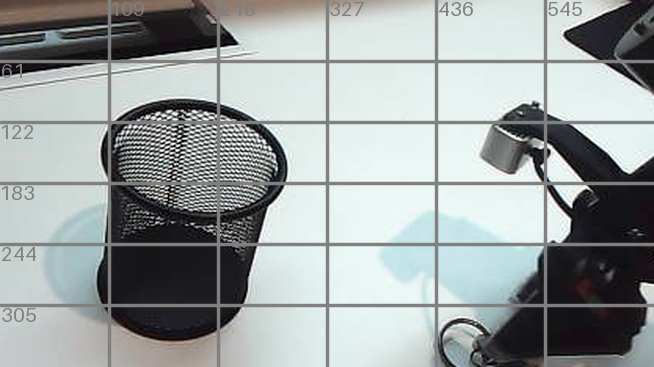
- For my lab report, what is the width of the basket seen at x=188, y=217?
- Approximately 7.7 cm.
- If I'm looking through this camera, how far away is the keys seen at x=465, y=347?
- Approximately 43.4 cm.
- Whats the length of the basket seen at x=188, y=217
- Approximately 12.9 cm.
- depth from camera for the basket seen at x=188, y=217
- Approximately 32.6 cm.
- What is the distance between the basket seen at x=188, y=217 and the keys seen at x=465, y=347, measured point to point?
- Approximately 19.8 cm.
